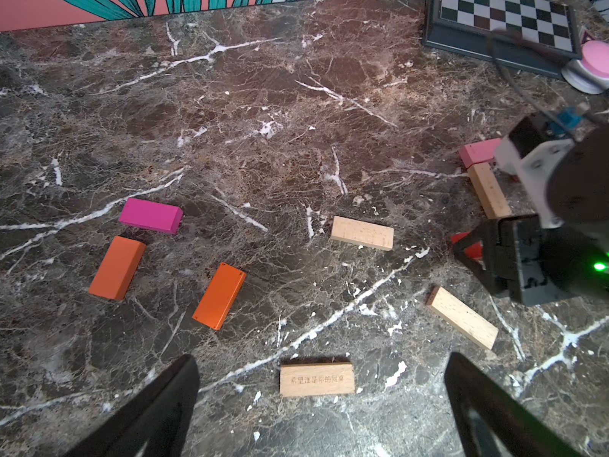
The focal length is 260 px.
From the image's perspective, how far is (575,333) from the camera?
289mm

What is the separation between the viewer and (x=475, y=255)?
0.271m

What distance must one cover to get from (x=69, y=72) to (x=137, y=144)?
0.531 ft

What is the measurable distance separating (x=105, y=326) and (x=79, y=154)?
0.693 ft

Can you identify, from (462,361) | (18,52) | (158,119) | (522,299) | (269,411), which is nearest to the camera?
(462,361)

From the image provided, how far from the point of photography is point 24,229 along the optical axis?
313mm

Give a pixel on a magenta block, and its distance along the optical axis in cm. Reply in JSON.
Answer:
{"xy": [151, 216], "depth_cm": 30.6}

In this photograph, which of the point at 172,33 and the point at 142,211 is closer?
the point at 142,211

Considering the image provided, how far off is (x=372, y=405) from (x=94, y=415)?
0.269m

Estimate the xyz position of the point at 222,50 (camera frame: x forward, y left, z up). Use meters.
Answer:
(0.408, 0.129, 0.264)

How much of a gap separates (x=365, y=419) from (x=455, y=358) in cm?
22.3

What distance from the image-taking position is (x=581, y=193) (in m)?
0.120

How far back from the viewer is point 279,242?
0.315 m

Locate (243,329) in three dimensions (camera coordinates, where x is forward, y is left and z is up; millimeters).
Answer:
(285, 65, -103)

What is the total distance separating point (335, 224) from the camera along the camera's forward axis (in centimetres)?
30.9

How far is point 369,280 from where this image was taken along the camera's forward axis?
304 millimetres

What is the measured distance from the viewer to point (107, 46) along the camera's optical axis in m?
0.402
